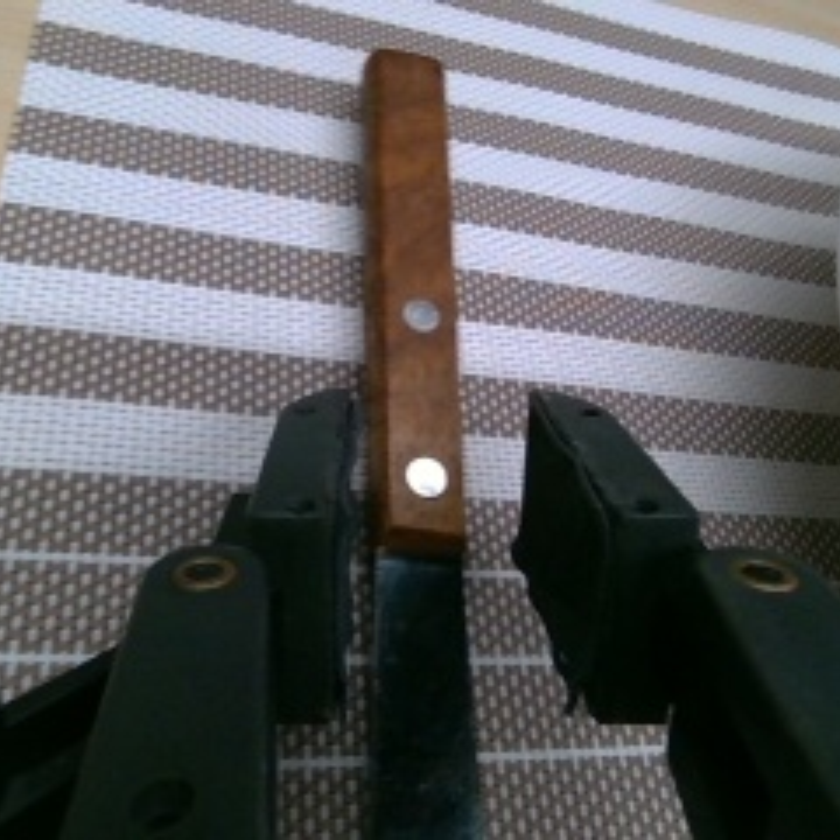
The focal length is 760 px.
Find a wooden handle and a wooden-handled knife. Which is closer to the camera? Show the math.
Wooden handle: pixel (411, 264), depth ~ 11.0 cm
Wooden-handled knife: pixel (421, 708), depth ~ 8.4 cm
Compare the depths: 8.4 < 11.0
Closer to the camera: wooden-handled knife
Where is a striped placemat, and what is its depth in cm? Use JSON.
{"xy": [659, 127], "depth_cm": 18.1}
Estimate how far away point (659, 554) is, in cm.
7.3
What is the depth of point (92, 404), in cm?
11.0
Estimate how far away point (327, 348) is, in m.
0.12
